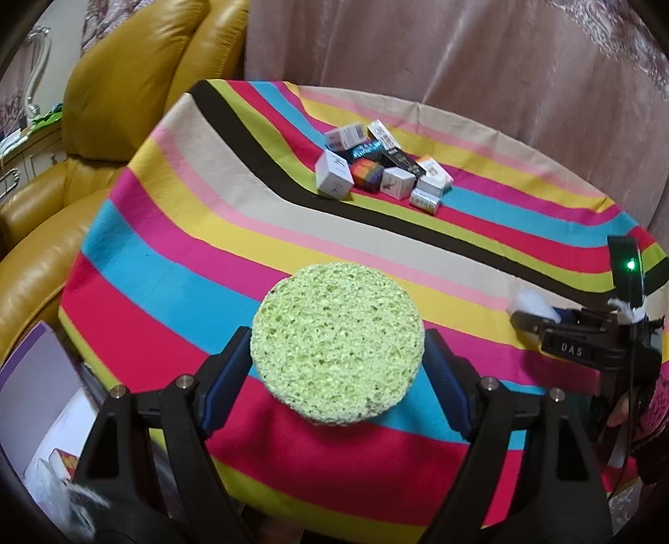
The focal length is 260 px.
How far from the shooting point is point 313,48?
404 millimetres

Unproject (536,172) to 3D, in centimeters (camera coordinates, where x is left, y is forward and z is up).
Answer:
(-43.4, 40.8, 20.5)

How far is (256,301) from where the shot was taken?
0.218 meters

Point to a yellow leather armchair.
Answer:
[84,126]

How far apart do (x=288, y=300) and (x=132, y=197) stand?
261 millimetres

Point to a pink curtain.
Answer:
(460,55)

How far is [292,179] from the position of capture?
0.372 m

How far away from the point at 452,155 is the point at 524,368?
431 millimetres

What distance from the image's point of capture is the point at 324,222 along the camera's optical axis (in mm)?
322

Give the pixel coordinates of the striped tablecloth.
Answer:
(201, 234)

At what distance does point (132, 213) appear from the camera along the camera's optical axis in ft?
0.729

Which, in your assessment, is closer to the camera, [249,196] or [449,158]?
[249,196]

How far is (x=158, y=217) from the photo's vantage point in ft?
0.809

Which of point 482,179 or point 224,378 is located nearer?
point 224,378

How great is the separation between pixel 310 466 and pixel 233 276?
0.181 metres

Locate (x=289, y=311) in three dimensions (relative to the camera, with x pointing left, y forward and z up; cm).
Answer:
(2.0, 10.5, -1.9)

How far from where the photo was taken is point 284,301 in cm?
10.7

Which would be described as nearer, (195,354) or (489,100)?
(195,354)

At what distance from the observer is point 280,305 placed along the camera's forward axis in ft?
0.349

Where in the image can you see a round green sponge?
[338, 341]

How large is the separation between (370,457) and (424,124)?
21.88 inches
